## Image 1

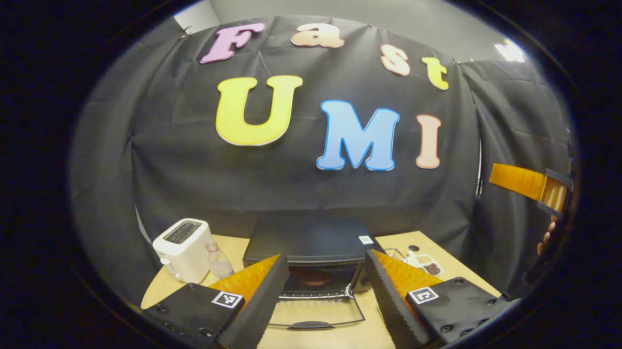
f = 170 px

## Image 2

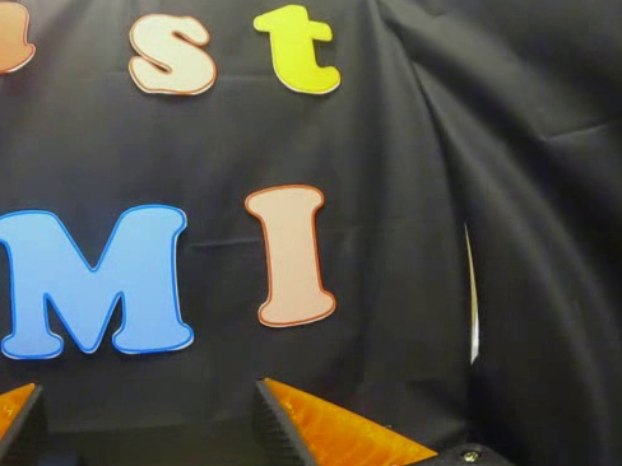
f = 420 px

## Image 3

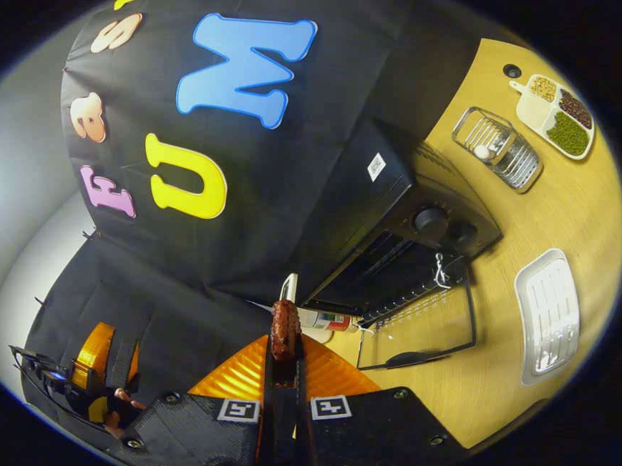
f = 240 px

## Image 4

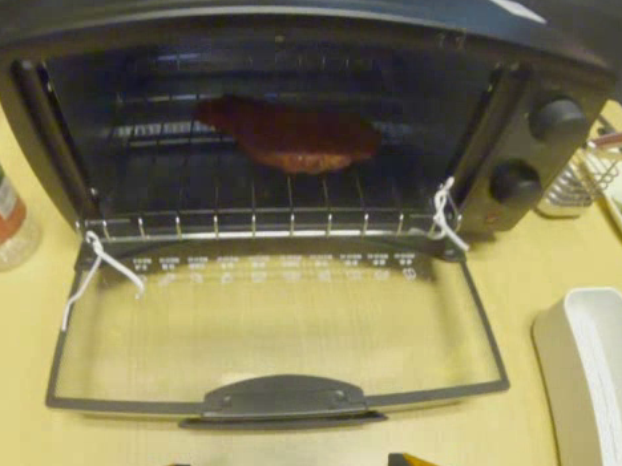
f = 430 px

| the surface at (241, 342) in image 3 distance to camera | 0.950 m |
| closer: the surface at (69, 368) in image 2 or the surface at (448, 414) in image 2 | the surface at (69, 368) in image 2 |
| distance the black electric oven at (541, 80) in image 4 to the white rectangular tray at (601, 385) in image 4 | 0.248 m |
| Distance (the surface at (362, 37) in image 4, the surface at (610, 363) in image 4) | 0.307 m |
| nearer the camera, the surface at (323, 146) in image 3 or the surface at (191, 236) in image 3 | the surface at (323, 146) in image 3 |
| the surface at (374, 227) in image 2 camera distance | 0.830 m |
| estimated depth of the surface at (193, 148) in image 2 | 0.693 m |
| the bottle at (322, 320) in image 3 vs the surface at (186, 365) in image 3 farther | the surface at (186, 365) in image 3 |
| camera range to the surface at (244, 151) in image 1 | 0.606 m |
